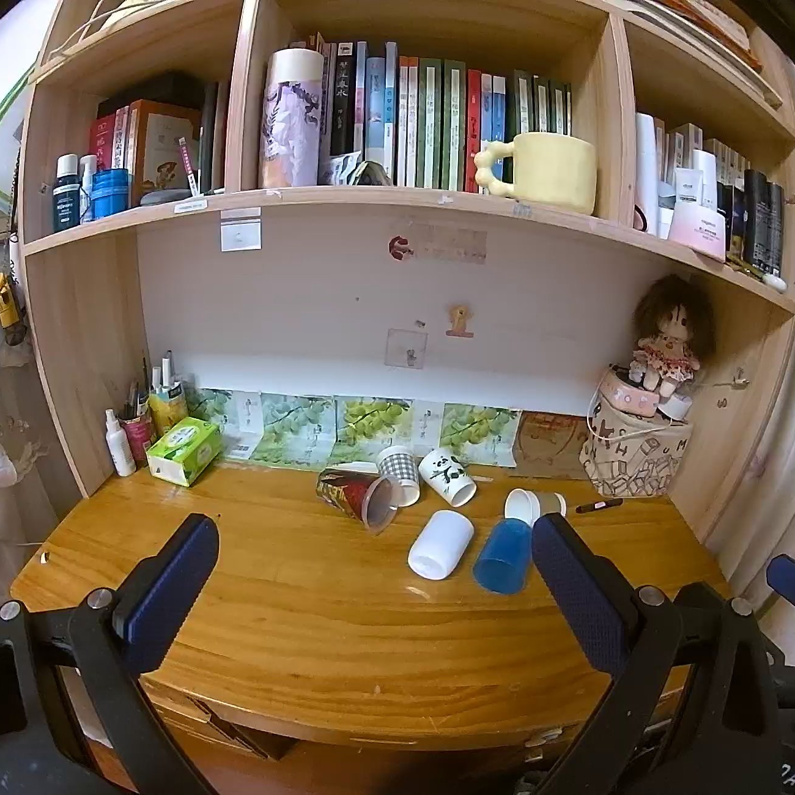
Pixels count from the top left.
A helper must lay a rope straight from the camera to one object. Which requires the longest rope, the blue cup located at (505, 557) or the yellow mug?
the blue cup
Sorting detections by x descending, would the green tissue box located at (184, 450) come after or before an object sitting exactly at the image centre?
after
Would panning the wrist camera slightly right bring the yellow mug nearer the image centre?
yes
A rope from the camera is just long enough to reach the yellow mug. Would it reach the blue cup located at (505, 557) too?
no
